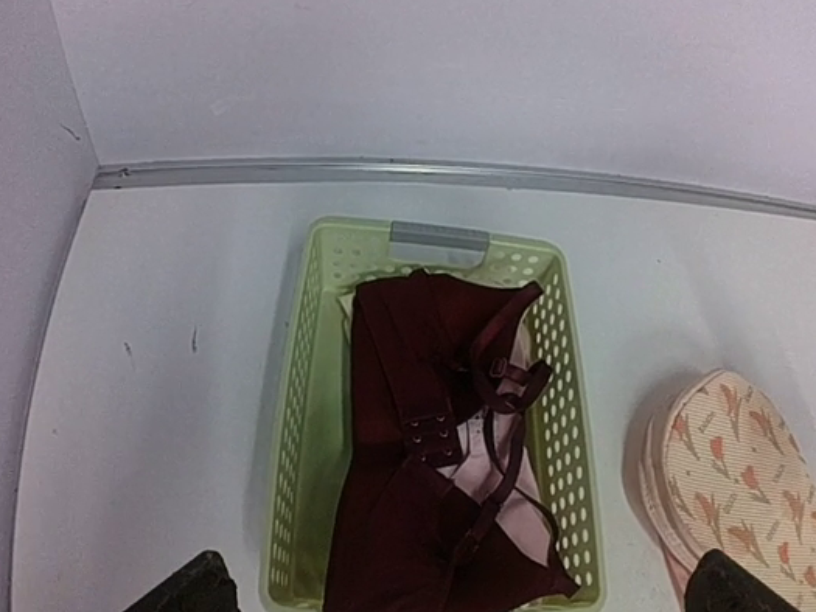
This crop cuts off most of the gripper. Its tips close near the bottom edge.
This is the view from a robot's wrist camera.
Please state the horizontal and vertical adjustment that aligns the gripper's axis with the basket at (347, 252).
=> left: 9.5 cm, down: 4.4 cm
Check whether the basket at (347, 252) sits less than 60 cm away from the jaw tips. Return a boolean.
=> true
